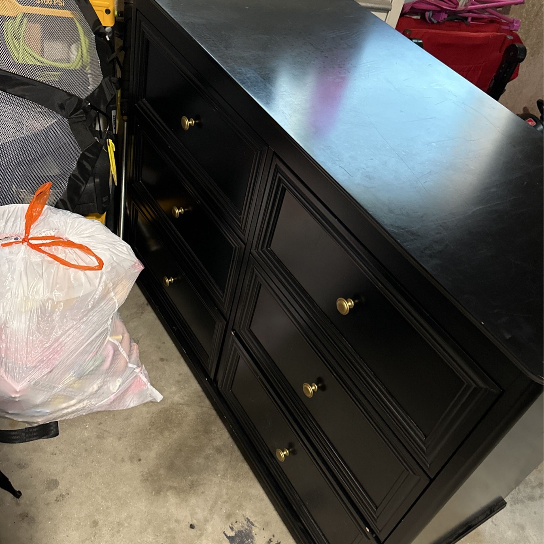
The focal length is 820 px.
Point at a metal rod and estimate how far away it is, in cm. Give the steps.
Location: (122, 186)
Endpoints: (120, 237), (125, 118)
Size in pixels = √((125 − 120)² + (237 − 118)²) = 119 px
Physical size ≈ 37.7 cm
Depth = focal length × physical size ÷ size in pixels = 820 × 37.7 ÷ 119 = 259.8 cm
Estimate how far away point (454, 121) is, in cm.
191.8
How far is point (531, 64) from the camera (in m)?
3.453
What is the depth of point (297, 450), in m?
2.072
